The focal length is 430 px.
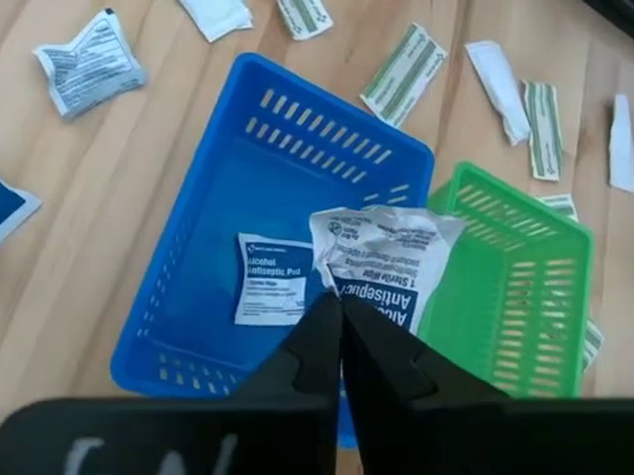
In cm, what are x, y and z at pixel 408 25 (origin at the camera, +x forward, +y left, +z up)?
(31.3, -6.6, 15.4)

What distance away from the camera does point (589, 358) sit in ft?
1.070

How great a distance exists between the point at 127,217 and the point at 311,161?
0.106 metres

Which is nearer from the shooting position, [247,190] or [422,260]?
[422,260]

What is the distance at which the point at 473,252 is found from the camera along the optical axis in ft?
0.987

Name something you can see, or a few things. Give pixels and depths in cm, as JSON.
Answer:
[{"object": "blue tray", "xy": [206, 251], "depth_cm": 22.5}]

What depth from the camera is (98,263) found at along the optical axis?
0.205 metres

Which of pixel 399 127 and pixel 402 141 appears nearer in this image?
pixel 402 141

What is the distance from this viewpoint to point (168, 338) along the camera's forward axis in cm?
21.0

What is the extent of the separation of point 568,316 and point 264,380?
0.255 metres

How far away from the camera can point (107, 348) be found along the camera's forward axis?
0.657ft

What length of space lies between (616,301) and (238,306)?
1.033 feet

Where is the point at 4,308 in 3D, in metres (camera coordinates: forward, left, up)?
(0.186, 0.141, -0.032)

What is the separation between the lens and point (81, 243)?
0.667ft

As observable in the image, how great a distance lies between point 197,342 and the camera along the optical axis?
0.709 feet

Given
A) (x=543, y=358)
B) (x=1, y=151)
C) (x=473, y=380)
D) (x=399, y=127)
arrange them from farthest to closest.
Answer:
(x=399, y=127), (x=543, y=358), (x=1, y=151), (x=473, y=380)

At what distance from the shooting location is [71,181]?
0.676 ft

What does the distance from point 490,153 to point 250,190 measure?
19.2 cm
